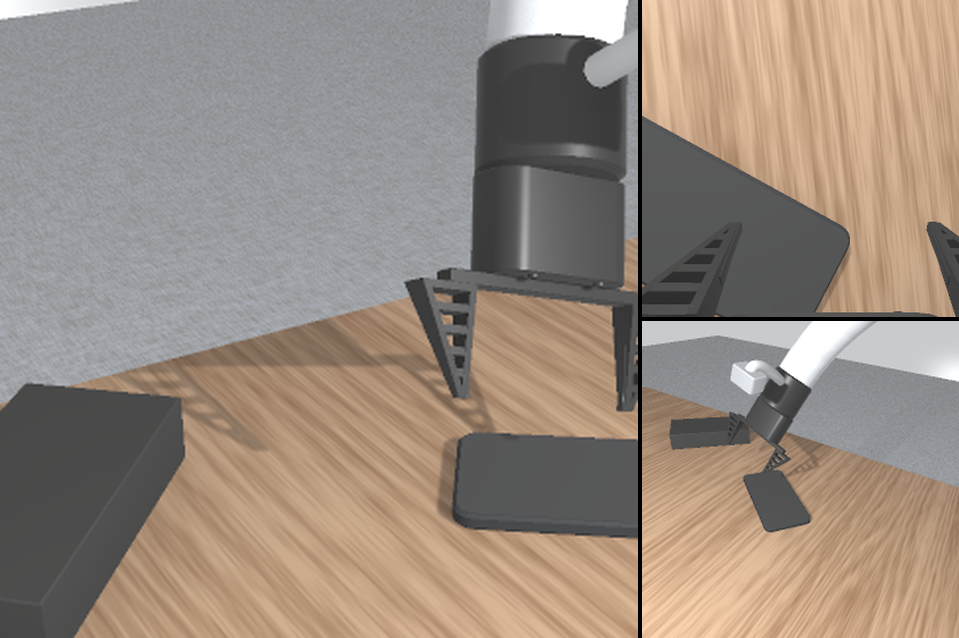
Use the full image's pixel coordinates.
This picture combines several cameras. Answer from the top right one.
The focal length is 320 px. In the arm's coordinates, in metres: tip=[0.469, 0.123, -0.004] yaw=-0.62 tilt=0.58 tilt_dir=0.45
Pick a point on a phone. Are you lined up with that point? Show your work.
Phone: at (675, 203)
Going straight down, the gripper lands at: (802, 203)
Gap right in the picture ≈ -0.071 m
Gap up in the picture ≈ 0.003 m
Picture right, in the arm's axes = (cos(yaw), sin(yaw)) = (cos(-0.62), sin(-0.62)) = (0.814, -0.581)
Picture up, in the arm's axes = (-sin(yaw), cos(yaw)) = (0.581, 0.814)
Move = gap right × picture right + gap up × picture up = -0.071 × (0.814, -0.581) + 0.003 × (0.581, 0.814) = (-0.056, 0.044) m
Goal = tip + move = (0.469, 0.123) + (-0.056, 0.044) = (0.413, 0.167) m
Length of the move = √((-0.056)² + 0.044²) = 0.071 m
Lined up (within 0.02 m)? 0.071 ≥ 0.02, so no
